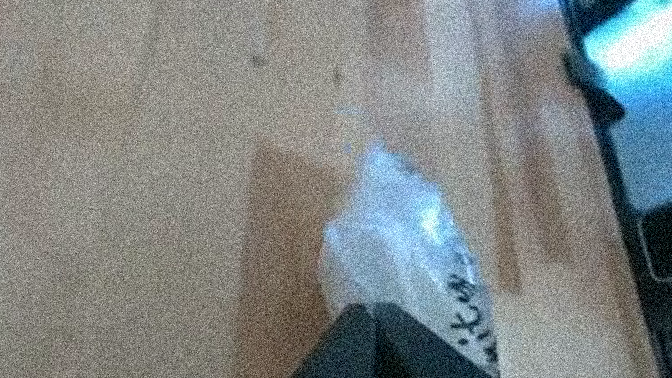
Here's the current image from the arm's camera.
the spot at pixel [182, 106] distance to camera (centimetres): 19.2
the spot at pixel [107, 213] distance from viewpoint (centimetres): 16.0
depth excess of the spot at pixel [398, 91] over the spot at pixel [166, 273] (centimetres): 10.6
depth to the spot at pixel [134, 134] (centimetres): 17.6
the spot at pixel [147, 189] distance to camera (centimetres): 17.0
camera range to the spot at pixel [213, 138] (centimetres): 19.3
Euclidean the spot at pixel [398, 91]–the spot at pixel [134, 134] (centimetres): 13.1
